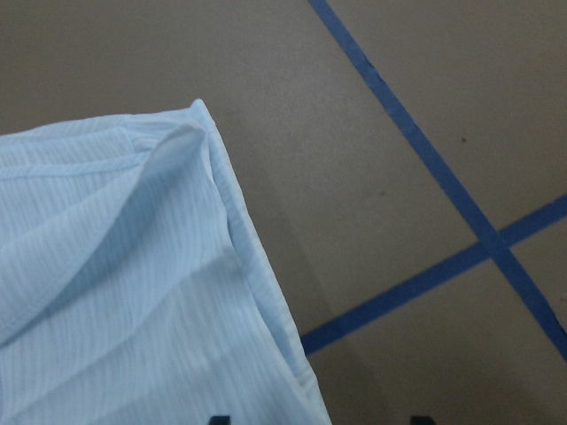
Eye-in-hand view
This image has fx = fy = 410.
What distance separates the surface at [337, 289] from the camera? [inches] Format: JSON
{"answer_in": 8.4}
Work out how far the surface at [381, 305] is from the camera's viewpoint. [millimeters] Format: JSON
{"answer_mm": 208}
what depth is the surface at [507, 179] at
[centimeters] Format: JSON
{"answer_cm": 21.9}
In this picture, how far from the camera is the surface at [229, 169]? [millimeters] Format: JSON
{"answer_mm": 234}
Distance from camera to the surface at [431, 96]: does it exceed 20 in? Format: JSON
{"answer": false}
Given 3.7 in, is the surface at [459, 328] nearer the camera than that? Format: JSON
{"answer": false}
